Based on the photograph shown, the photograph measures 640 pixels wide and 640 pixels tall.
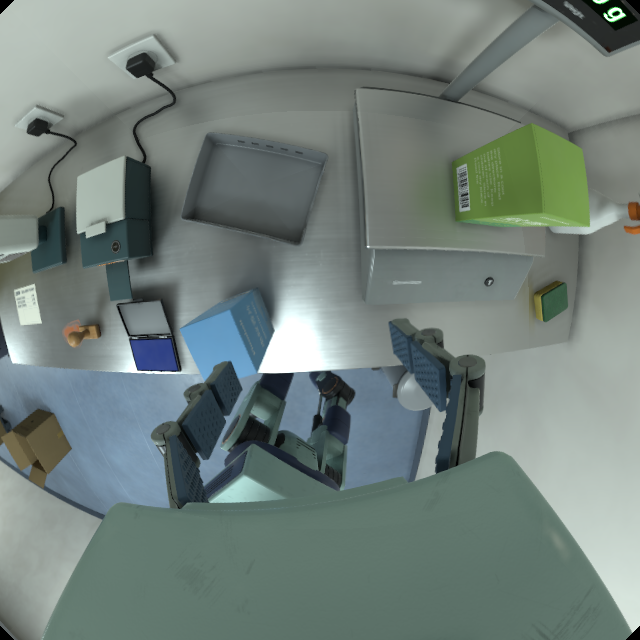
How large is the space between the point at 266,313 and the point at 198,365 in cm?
16.3

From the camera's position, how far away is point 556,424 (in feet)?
1.68

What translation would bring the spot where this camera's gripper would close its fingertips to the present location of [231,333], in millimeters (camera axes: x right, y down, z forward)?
(-92, -14, 114)

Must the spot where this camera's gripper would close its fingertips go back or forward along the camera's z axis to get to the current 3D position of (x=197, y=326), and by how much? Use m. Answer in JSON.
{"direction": "forward", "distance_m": 0.110}

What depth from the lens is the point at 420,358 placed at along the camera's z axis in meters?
0.12

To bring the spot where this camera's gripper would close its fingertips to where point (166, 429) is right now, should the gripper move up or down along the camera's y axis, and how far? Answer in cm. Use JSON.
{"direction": "down", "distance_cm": 2.2}

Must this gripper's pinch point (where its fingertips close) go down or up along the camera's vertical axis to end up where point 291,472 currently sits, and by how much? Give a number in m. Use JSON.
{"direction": "down", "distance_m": 0.244}

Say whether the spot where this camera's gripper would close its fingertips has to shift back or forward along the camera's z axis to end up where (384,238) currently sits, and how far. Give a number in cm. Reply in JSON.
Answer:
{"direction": "forward", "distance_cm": 14.5}

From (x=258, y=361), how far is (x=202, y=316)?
90 millimetres

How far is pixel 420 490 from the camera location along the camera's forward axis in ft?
0.12

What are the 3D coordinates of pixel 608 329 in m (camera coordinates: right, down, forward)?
(0.672, 0.022, 0.357)

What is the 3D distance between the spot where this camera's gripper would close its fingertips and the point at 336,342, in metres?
0.29

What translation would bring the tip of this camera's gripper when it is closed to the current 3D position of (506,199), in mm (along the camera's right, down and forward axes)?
(188, -147, 31)

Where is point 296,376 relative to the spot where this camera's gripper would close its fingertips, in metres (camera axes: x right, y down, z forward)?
(-0.127, 0.289, 1.308)

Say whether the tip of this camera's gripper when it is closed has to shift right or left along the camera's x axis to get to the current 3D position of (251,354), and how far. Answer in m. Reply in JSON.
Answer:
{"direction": "left", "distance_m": 0.073}

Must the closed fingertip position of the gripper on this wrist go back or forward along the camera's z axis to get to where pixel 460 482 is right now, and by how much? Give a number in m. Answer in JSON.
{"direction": "back", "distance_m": 0.133}

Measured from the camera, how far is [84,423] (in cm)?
157.5

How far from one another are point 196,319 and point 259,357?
0.09m

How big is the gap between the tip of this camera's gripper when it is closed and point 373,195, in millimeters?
234

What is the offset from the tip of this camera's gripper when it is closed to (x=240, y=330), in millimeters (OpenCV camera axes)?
(-83, -17, 119)
